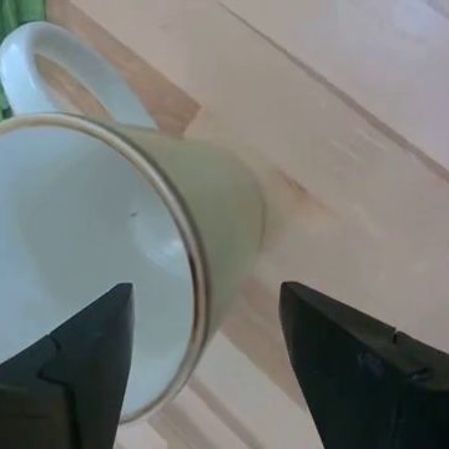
With the camera unmoved, the horizontal direction the handle at 44,39 must move in to be centred is right.
The vertical direction in the image that takes the gripper away from the handle at 44,39 is down.
